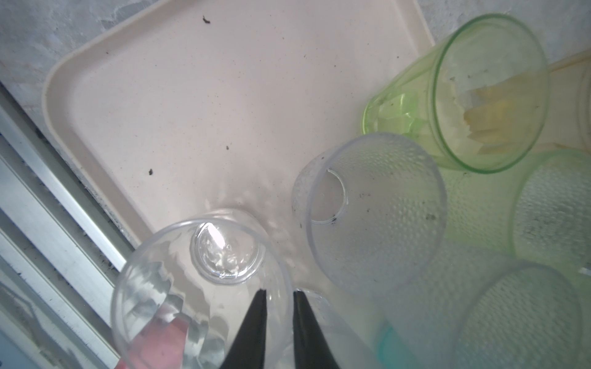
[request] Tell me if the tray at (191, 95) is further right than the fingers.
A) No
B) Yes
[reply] A) No
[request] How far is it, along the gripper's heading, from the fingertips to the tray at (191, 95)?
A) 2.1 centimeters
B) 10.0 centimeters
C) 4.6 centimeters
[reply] B) 10.0 centimeters
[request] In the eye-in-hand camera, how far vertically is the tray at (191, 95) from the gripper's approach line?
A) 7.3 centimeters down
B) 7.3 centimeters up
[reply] B) 7.3 centimeters up
